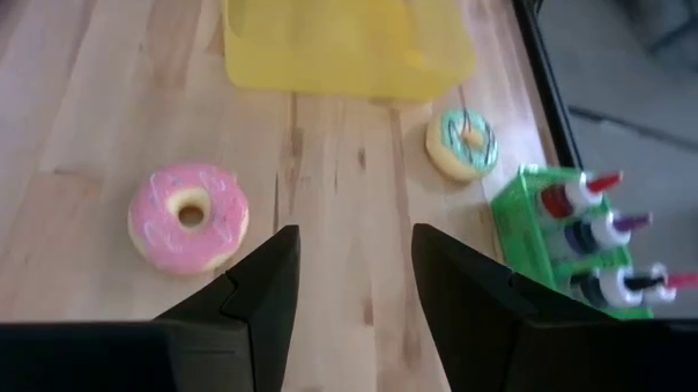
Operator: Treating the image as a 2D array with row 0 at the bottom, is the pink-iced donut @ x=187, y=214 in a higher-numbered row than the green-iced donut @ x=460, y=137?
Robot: No
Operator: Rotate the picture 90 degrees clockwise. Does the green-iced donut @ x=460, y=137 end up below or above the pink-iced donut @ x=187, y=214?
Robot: Below
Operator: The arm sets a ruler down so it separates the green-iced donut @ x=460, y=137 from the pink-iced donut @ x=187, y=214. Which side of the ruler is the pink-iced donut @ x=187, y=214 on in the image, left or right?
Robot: Left
